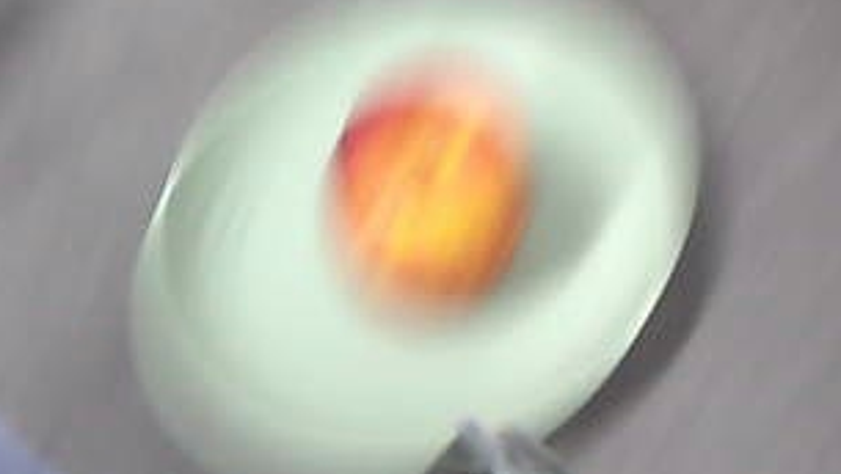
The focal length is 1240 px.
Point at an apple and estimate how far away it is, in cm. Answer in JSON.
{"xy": [428, 188], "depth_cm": 40.1}
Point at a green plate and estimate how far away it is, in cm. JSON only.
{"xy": [246, 367], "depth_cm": 45.2}
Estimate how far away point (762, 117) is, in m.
0.479
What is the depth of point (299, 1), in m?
0.559
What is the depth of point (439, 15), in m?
0.537
